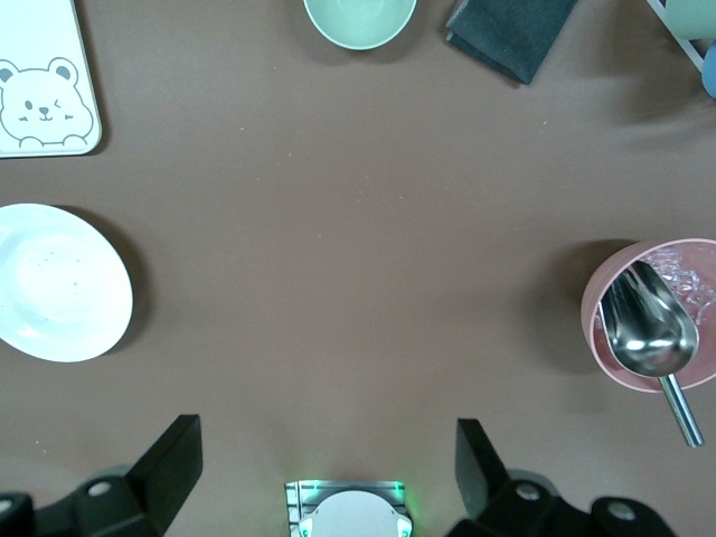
Need depth of the point at <68, 276> from the camera. (Unit: inches) Return JSON.
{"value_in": 23.5}

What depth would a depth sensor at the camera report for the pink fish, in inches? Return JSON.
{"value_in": null}

The point at <271, 329> is how far from the camera, in inches? Return JSON.
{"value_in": 24.5}

